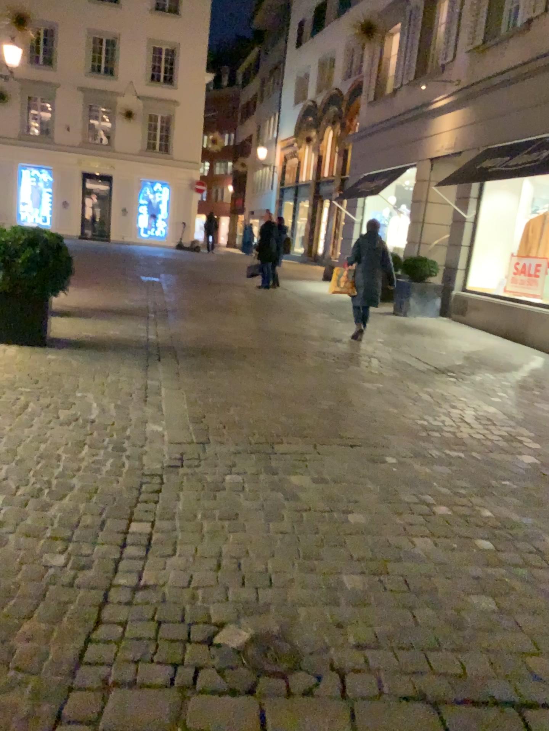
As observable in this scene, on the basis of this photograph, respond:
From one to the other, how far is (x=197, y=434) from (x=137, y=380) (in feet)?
3.94

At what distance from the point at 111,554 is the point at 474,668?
4.35ft

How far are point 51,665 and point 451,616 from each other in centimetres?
132

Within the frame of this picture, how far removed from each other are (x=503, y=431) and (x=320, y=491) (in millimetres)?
1923

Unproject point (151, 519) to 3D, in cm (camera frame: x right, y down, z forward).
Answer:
(-52, 70, 262)

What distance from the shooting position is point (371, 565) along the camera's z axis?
2.41m

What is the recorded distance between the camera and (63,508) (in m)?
2.59

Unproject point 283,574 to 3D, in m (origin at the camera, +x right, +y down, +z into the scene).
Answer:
(0.04, 0.82, 2.30)

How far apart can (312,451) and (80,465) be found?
51.9 inches

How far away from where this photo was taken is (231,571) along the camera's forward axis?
2291mm

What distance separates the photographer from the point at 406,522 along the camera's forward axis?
2.80m

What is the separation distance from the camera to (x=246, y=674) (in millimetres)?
1780

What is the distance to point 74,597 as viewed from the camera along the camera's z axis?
204cm

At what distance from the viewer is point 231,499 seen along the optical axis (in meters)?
2.88

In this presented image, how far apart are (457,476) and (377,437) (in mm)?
676

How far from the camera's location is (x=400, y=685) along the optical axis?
179cm

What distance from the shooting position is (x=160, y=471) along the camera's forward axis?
3.11 metres

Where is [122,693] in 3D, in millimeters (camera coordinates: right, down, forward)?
(-410, 917, 1661)
